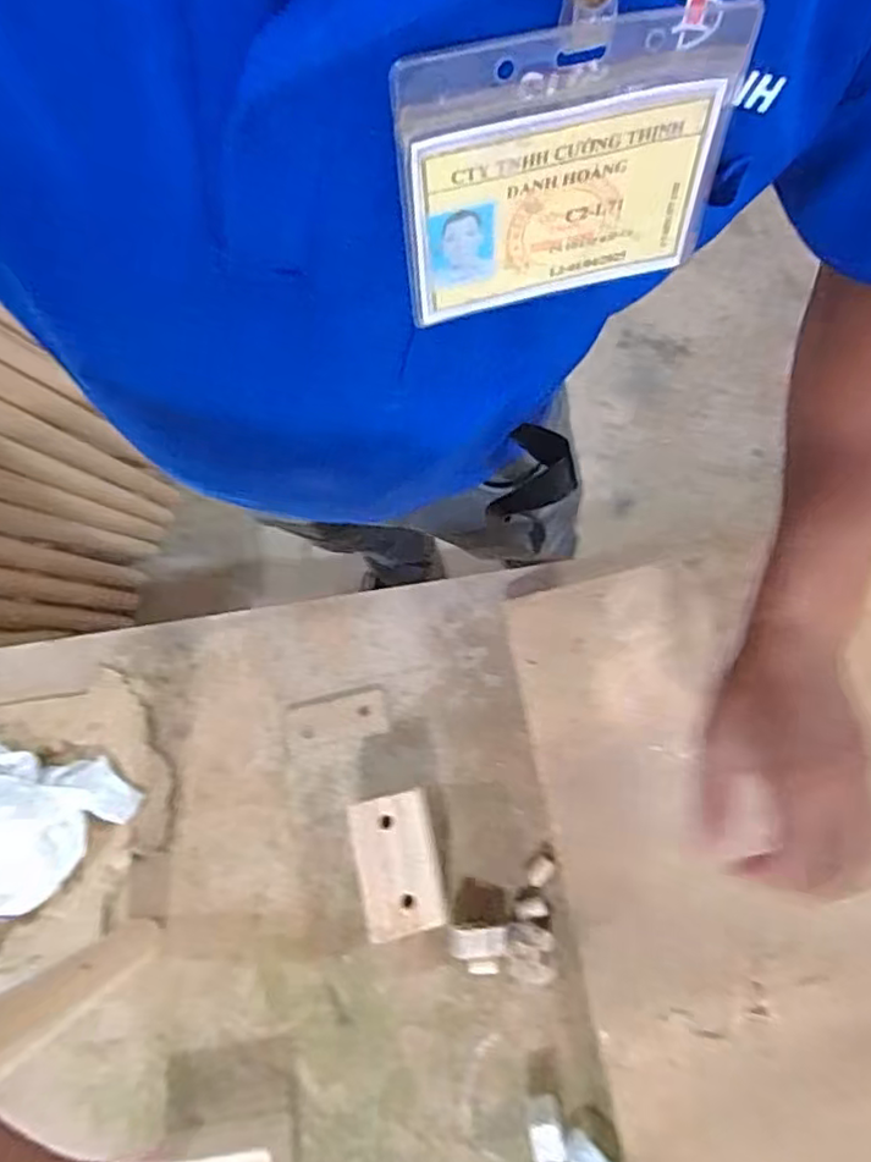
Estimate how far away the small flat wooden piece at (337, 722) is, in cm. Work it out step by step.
Edge pixels: (285, 728), (388, 709)
Real size: about 8.2 cm
Size in the image = sqrt((388 - 285)^2 + (728 - 709)^2) = 105 px
Focal length: about 750 px
Distance from the camera = focal length * real size / size in the image = 750 * 8.2 / 105 = 58.6 cm
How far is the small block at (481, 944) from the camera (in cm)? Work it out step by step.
Edge pixels: (449, 944), (506, 943)
Real size: about 4.1 cm
Size in the image = sqrt((506 - 449)^2 + (944 - 943)^2) = 57 px
Distance from the camera = focal length * real size / size in the image = 750 * 4.1 / 57 = 53.9 cm
